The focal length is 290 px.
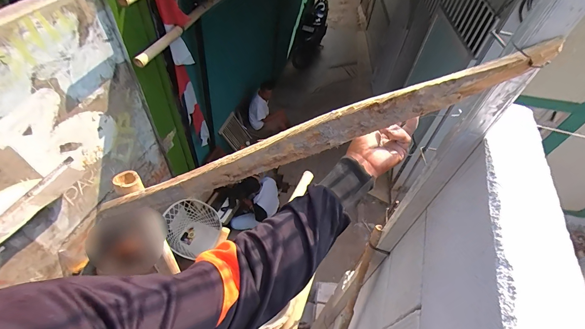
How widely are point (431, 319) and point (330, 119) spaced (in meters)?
0.31

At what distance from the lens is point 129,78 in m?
1.76

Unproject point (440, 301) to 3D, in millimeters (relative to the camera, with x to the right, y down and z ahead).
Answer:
(202, 188, 397)

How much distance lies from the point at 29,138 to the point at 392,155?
5.490ft

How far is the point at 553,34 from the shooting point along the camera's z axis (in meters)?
0.29

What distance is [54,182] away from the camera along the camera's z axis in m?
1.51

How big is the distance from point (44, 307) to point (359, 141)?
393 mm

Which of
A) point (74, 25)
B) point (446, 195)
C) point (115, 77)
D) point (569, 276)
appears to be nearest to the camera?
point (569, 276)

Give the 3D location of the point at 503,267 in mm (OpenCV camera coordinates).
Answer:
(206, 101, 285)

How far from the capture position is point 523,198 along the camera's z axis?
338mm

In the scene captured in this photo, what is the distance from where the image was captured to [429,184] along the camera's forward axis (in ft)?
1.64

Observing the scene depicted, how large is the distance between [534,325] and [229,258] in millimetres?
303

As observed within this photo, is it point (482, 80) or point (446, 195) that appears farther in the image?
point (446, 195)

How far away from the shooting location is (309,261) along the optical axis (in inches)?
14.47

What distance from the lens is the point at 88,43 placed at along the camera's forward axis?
143.6 centimetres

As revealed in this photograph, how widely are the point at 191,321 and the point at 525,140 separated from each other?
0.47m

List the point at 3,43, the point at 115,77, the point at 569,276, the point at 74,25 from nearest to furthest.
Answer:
the point at 569,276 → the point at 3,43 → the point at 74,25 → the point at 115,77

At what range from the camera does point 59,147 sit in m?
1.53

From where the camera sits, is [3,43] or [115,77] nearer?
[3,43]

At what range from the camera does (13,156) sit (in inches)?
52.67

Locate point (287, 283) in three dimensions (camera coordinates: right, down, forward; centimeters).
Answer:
(-0.6, 14.8, 36.1)

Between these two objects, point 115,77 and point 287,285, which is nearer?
point 287,285
